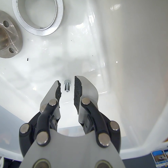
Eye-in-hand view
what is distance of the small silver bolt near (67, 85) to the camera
That's 13.3 cm.
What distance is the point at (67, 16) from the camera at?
8.3 cm.
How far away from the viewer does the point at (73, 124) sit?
I'd say 25.5 cm.
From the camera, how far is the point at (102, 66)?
12.8 cm.
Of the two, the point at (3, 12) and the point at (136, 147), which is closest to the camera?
It's the point at (3, 12).
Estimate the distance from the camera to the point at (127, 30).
I'd estimate 8.9 cm.
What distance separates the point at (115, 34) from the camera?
Somewhere near 9.7 cm.
